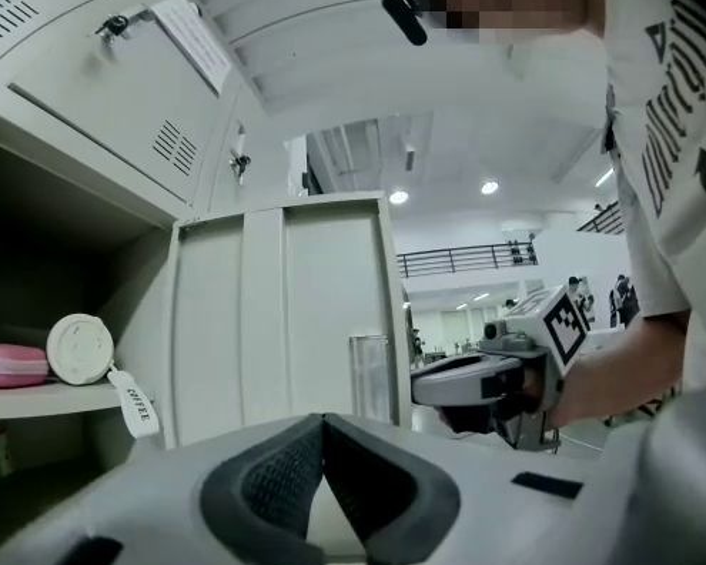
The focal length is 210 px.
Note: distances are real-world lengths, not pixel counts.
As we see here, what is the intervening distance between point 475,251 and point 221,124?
22.656 ft

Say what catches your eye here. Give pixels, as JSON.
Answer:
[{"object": "shelf", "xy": [20, 401]}]

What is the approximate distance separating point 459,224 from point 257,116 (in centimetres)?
695.3

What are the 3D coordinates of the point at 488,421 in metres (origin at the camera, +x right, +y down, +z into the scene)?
(0.139, 0.131, 0.174)

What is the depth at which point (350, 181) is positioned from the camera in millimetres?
5009

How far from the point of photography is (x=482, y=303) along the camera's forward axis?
570.1 centimetres

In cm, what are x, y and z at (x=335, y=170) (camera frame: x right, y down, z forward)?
(-32.5, -248.8, 455.6)

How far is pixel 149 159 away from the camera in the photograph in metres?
0.166

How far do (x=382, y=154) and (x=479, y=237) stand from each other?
3.727m

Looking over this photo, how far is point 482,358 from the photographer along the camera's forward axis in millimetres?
200

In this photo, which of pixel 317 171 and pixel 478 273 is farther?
pixel 478 273

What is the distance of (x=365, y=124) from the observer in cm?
382.5

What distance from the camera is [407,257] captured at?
20.795ft

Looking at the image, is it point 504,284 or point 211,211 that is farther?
point 504,284

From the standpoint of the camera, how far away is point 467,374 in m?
0.154

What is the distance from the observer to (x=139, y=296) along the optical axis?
0.220m

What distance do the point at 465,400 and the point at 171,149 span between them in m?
0.419

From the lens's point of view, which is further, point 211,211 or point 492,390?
point 211,211
